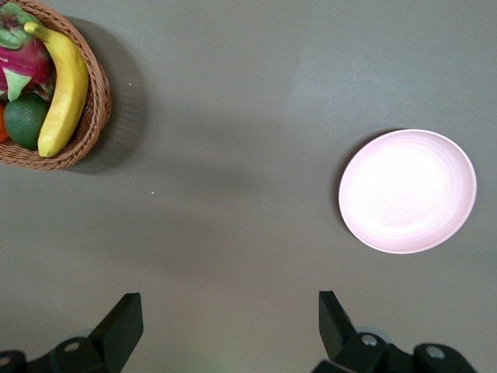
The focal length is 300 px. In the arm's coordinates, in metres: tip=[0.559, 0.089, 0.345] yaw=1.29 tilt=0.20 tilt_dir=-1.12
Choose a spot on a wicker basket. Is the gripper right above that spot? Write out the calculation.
Wicker basket: at (95, 116)
Going straight down, the gripper lands at: (272, 173)
Gap right in the image ≈ -0.253 m
Gap up in the image ≈ 0.094 m
Image right, in the arm's axes = (cos(yaw), sin(yaw)) = (cos(1.29), sin(1.29)) = (0.277, 0.961)
Image up, in the arm's axes = (-sin(yaw), cos(yaw)) = (-0.961, 0.277)
Move = gap right × image right + gap up × image up = -0.253 × (0.277, 0.961) + 0.094 × (-0.961, 0.277) = (-0.160, -0.217) m
Target = tip + move = (0.559, 0.089) + (-0.160, -0.217) = (0.399, -0.128) m
Distance to move = √((-0.160)² + (-0.217)²) = 0.270 m
Lined up (within 0.02 m)? 0.270 ≥ 0.02, so no
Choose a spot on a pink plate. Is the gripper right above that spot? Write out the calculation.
Pink plate: at (408, 192)
Going straight down, the gripper lands at: (272, 173)
Gap right in the image ≈ 0.209 m
Gap up in the image ≈ -0.024 m
Image right, in the arm's axes = (cos(yaw), sin(yaw)) = (cos(1.29), sin(1.29)) = (0.277, 0.961)
Image up, in the arm's axes = (-sin(yaw), cos(yaw)) = (-0.961, 0.277)
Move = gap right × image right + gap up × image up = 0.209 × (0.277, 0.961) + (-0.024) × (-0.961, 0.277) = (0.081, 0.194) m
Target = tip + move = (0.559, 0.089) + (0.081, 0.194) = (0.640, 0.283) m
Distance to move = √(0.081² + 0.194²) = 0.210 m
Lined up (within 0.02 m)? 0.210 ≥ 0.02, so no
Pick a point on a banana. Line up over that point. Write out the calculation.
Banana: at (71, 83)
Going straight down, the gripper lands at: (272, 173)
Gap right in the image ≈ -0.292 m
Gap up in the image ≈ 0.140 m
Image right, in the arm's axes = (cos(yaw), sin(yaw)) = (cos(1.29), sin(1.29)) = (0.277, 0.961)
Image up, in the arm's axes = (-sin(yaw), cos(yaw)) = (-0.961, 0.277)
Move = gap right × image right + gap up × image up = -0.292 × (0.277, 0.961) + 0.140 × (-0.961, 0.277) = (-0.215, -0.242) m
Target = tip + move = (0.559, 0.089) + (-0.215, -0.242) = (0.344, -0.153) m
Distance to move = √((-0.215)² + (-0.242)²) = 0.324 m
Already lined up (within 0.02 m)? 0.324 ≥ 0.02, so no
